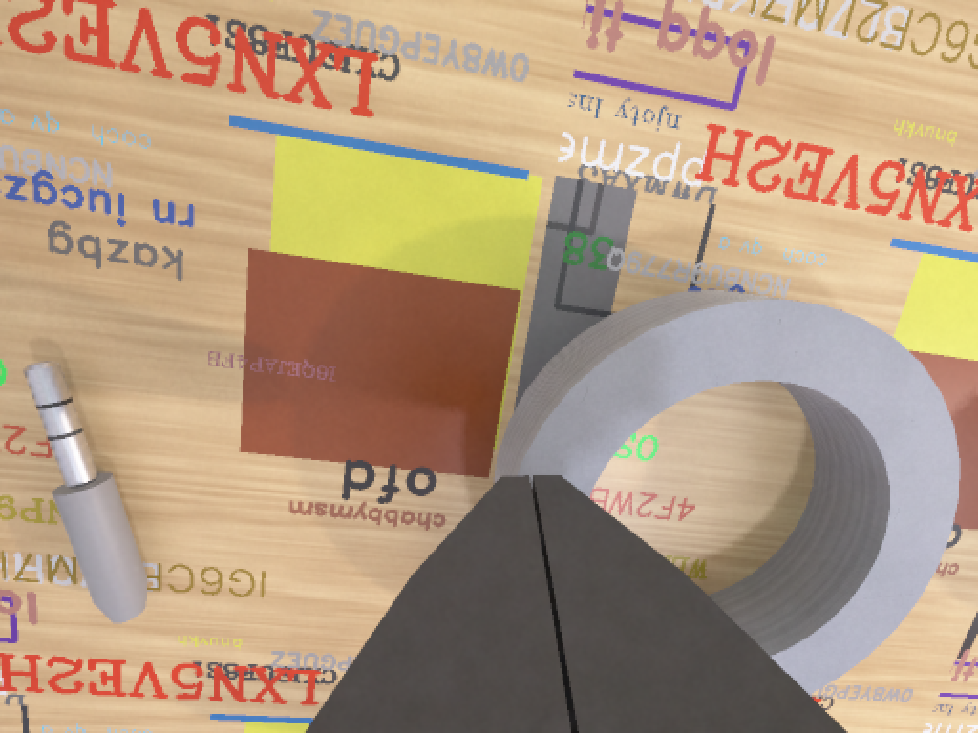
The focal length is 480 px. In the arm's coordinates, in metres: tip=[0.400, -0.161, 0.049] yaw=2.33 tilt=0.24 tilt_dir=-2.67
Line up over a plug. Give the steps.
Plug: pixel (88, 502)
Going straight down, the gripper lands at: (526, 486)
Error right in the image ≈ -0.100 m
Error up in the image ≈ -0.007 m
Image right, in the arm's axes = (cos(yaw), sin(yaw)) = (cos(2.33), sin(2.33)) = (-0.688, 0.725)
Image up, in the arm's axes = (-sin(yaw), cos(yaw)) = (-0.725, -0.688)
Move = error right × image right + error up × image up = -0.100 × (-0.688, 0.725) + (-0.007) × (-0.725, -0.688) = (0.074, -0.068) m
Goal = tip + move = (0.400, -0.161) + (0.074, -0.068) = (0.474, -0.229) m
Length of the move = √(0.074² + (-0.068)²) = 0.100 m
Lined up before the move (within 0.02 m)? 0.100 ≥ 0.02, so no
